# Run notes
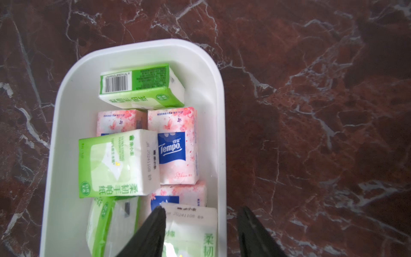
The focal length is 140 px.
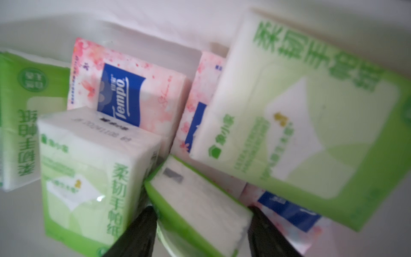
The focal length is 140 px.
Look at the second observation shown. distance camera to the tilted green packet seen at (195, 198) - 7.5cm
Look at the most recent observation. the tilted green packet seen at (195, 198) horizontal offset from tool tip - left: 0.3cm
